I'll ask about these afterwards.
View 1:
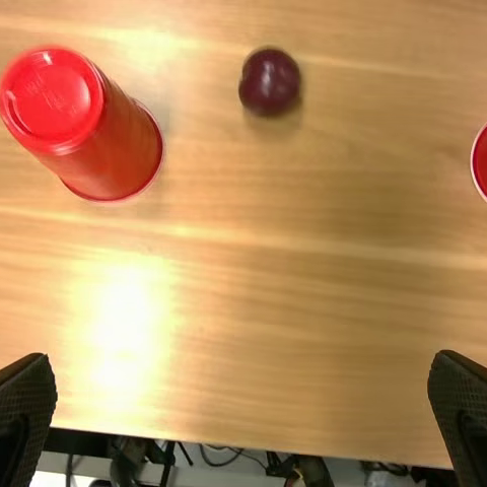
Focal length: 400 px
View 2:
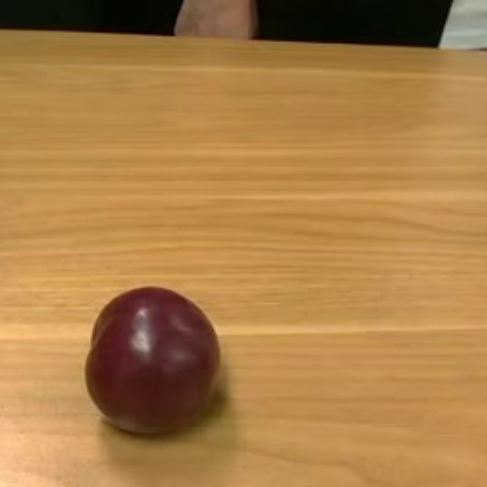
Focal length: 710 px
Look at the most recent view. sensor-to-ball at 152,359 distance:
25.0 centimetres
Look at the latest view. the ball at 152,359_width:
4.9 centimetres
